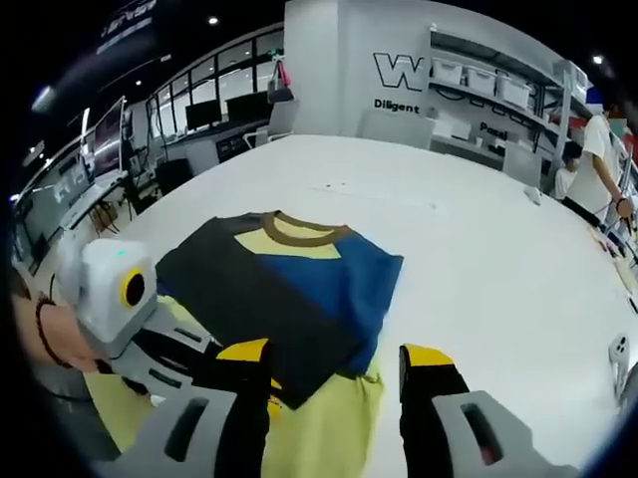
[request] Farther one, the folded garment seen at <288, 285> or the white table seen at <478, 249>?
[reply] the white table
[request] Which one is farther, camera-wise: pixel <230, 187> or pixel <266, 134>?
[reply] pixel <266, 134>
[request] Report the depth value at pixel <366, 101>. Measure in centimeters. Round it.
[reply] 205 cm
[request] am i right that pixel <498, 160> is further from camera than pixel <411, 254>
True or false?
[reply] true
